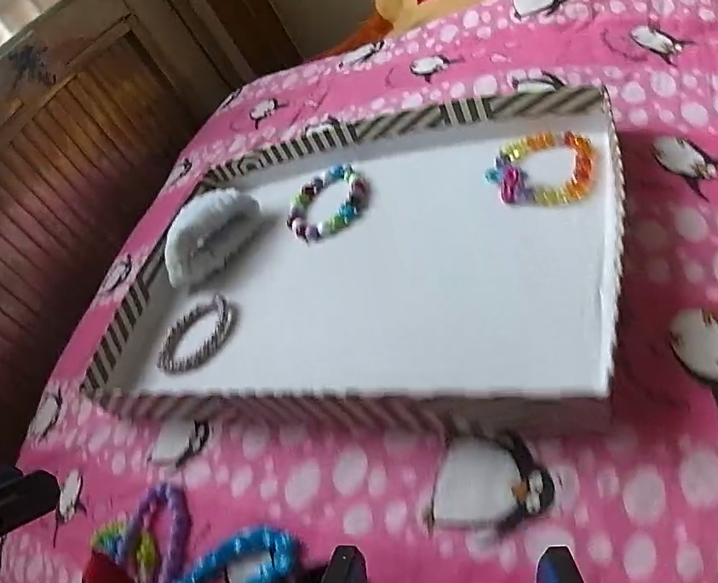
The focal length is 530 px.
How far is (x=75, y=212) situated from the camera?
59.9 centimetres

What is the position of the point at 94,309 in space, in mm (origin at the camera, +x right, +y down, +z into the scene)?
(-249, 2, 452)

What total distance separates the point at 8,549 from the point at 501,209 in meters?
0.437

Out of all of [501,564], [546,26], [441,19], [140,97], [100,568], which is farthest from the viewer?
[140,97]

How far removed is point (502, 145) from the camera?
1.110ft

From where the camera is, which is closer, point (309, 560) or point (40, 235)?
point (309, 560)

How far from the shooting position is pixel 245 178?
17.45 inches

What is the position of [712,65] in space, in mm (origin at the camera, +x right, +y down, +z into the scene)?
(237, -184, 294)

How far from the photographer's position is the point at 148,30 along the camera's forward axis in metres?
0.662

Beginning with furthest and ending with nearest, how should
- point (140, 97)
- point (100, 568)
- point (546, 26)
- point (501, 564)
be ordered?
1. point (140, 97)
2. point (546, 26)
3. point (100, 568)
4. point (501, 564)

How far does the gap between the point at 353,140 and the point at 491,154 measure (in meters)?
0.106

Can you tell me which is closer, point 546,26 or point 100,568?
point 100,568

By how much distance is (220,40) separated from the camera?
76.2 cm

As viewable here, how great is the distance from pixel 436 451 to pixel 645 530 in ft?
0.307

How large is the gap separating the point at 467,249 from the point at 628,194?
0.098 metres

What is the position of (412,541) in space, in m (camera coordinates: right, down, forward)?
(0.020, 0.099, 0.191)

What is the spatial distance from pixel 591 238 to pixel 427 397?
13.3cm

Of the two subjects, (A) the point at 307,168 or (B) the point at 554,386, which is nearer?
(B) the point at 554,386

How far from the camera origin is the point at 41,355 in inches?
21.56

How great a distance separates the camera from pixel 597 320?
0.221 m

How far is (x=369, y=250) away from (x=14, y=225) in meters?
0.463

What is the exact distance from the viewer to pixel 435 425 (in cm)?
21.0

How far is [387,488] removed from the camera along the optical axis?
0.696 feet
